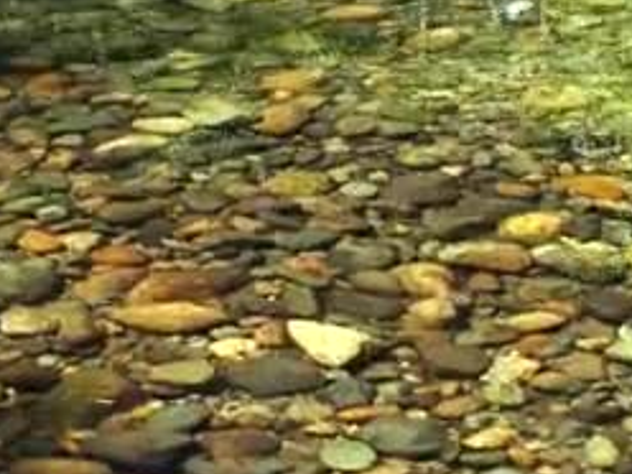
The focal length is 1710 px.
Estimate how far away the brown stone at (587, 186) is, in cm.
479.7
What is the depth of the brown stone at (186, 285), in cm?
410.5
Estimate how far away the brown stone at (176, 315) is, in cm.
392.4
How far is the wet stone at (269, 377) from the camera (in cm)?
367.0
